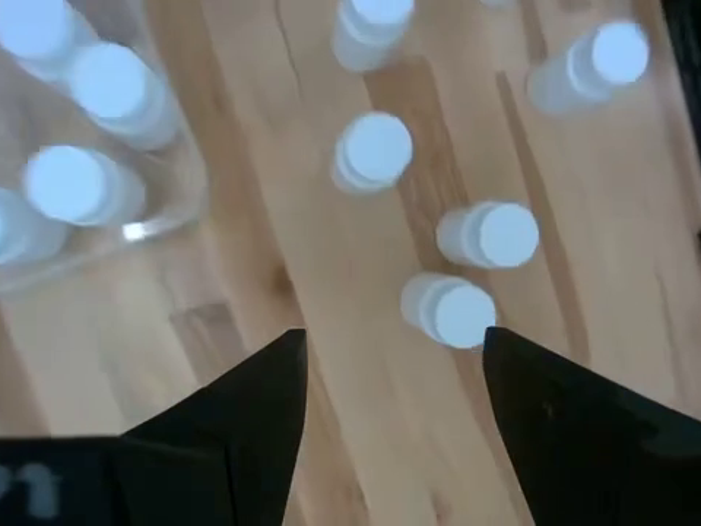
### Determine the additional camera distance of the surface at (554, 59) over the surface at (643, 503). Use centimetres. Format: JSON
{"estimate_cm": 25.0}

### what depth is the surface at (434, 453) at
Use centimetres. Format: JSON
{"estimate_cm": 33.3}

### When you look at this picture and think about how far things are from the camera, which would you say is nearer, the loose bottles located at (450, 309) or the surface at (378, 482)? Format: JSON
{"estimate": "loose bottles located at (450, 309)"}

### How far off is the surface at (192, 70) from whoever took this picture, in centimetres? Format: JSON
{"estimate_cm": 30.0}

